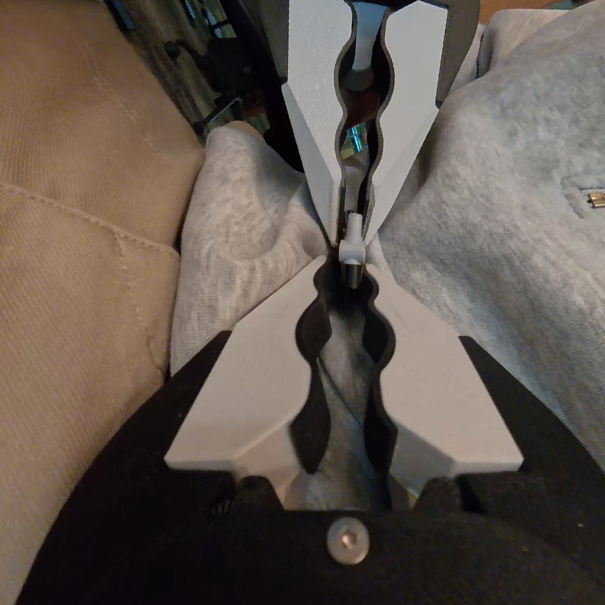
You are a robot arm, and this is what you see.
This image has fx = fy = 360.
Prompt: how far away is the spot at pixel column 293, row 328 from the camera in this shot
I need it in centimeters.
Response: 9.6 cm

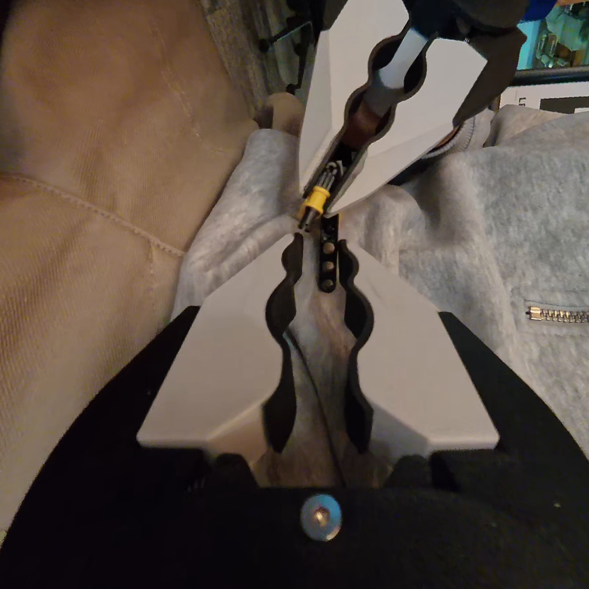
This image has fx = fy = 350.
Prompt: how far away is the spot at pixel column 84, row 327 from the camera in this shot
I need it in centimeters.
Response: 10.8 cm

